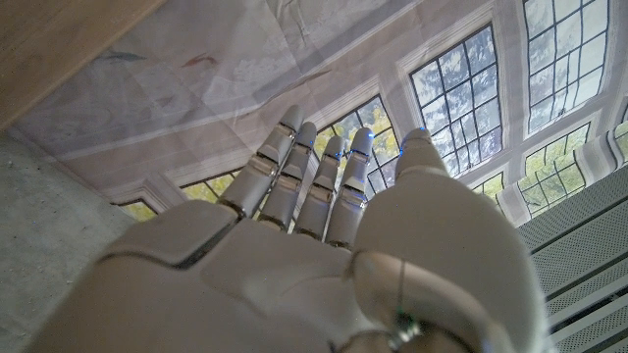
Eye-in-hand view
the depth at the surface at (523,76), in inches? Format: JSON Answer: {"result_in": 18.0}
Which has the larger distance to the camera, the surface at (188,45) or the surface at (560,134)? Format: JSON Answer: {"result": "surface at (560,134)"}
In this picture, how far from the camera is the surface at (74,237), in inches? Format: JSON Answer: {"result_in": 18.0}
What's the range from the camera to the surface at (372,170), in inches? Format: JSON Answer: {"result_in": 19.4}
